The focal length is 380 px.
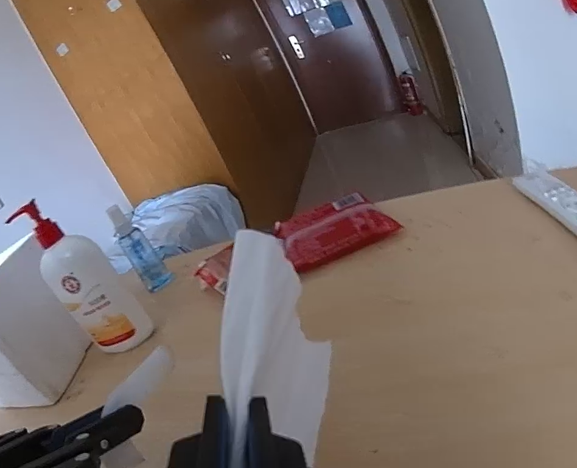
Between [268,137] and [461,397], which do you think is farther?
[268,137]

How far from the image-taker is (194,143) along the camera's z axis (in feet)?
5.297

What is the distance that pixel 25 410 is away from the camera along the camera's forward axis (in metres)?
0.337

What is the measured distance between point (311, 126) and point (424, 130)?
1240 millimetres

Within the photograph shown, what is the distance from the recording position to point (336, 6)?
3.231 metres

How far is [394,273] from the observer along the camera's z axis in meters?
0.322

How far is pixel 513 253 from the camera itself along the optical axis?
11.25 inches

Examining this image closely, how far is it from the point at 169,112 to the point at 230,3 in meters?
1.645

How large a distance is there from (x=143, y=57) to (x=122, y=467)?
1642 millimetres

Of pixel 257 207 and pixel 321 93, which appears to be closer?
pixel 257 207

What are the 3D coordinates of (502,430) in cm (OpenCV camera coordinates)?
(12.6, 10.0, 16.4)

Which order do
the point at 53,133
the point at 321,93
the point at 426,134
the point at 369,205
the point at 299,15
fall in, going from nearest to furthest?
the point at 369,205, the point at 53,133, the point at 426,134, the point at 299,15, the point at 321,93

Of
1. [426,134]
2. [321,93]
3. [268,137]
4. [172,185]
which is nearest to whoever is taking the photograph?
[172,185]

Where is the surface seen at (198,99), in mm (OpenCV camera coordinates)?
(-378, -615, 1566)

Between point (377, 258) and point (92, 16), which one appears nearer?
point (377, 258)

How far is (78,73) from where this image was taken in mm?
1466

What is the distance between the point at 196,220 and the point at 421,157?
176.5 cm

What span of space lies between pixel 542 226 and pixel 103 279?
0.433m

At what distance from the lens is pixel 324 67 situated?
358.6cm

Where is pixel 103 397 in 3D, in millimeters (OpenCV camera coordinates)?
(-183, 158, 312)

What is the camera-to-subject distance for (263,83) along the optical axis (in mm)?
2650

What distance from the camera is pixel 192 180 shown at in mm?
1714

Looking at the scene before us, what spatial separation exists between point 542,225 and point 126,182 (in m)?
1.816
